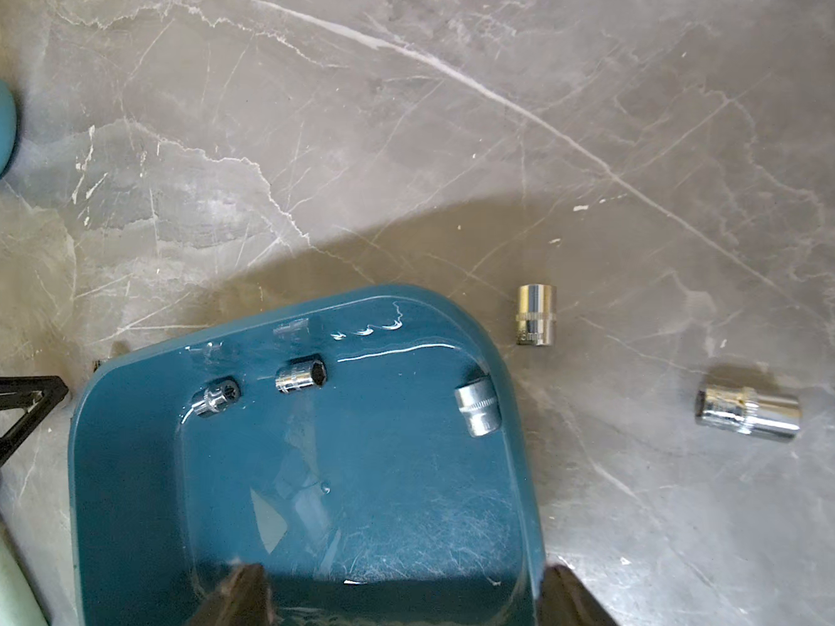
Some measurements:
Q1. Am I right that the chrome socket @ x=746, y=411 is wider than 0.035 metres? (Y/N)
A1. N

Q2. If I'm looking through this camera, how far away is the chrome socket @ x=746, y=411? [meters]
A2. 0.157

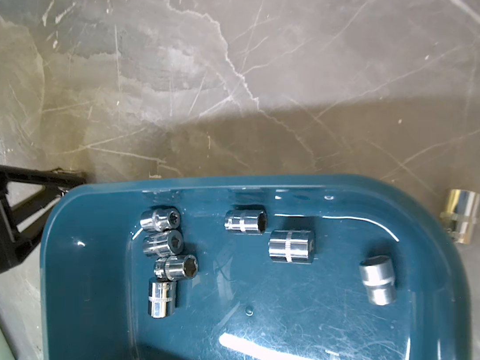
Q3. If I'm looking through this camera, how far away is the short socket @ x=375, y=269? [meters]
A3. 0.167

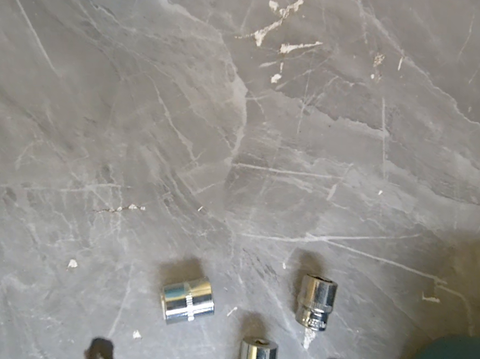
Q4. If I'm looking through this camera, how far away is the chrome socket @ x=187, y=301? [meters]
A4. 0.183

